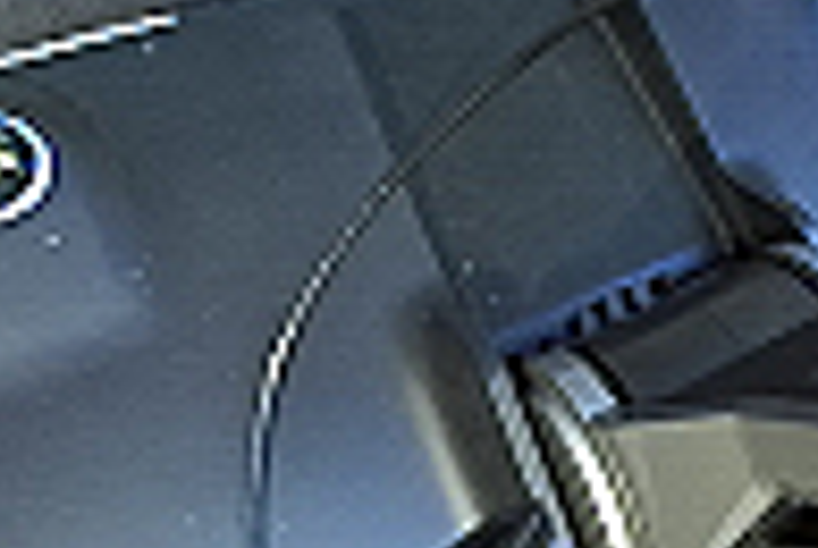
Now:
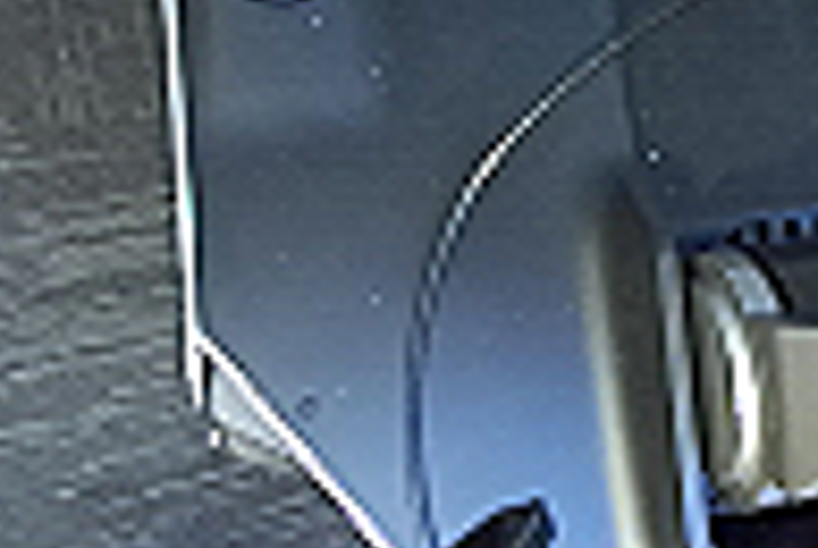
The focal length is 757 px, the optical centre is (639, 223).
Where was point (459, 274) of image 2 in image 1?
[284, 458]
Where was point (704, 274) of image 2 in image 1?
[537, 384]
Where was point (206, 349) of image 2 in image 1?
out of view
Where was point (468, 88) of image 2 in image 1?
[245, 261]
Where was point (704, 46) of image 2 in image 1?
[492, 143]
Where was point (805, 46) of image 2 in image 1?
[593, 116]
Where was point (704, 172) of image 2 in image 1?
[524, 269]
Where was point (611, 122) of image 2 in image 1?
[411, 251]
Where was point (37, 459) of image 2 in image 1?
out of view
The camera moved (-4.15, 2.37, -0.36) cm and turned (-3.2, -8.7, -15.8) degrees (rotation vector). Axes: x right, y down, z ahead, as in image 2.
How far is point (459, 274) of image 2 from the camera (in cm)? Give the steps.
In image 1: (284, 458)
Lens distortion: small
Without the rotation = (284, 458) rotated by (3.2, 8.7, 15.8) degrees = (378, 318)
Parallax in x = 378 - 459 = -81 px
Pixels from centre = 378 - 639 = -261 px
Depth = (focal length * move right - pixels from centre * move ahead) / parallax = (757 * (-4.15) - (-261) * (-0.36)) / (-81) = (-3141.55 - 93.96) / (-81) = -3235.51 / (-81) = 39.9 cm
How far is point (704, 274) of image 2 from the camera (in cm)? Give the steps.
In image 1: (537, 384)
Lens distortion: small
Without the rotation = (537, 384) rotated by (3.2, 8.7, 15.8) degrees = (618, 322)
Parallax in x = 618 - 704 = -86 px
Pixels from centre = 618 - 639 = -21 px
Depth = (focal length * move right - pixels from centre * move ahead) / parallax = (757 * (-4.15) - (-21) * (-0.36)) / (-86) = (-3141.55 - 7.56) / (-86) = -3149.11 / (-86) = 36.6 cm
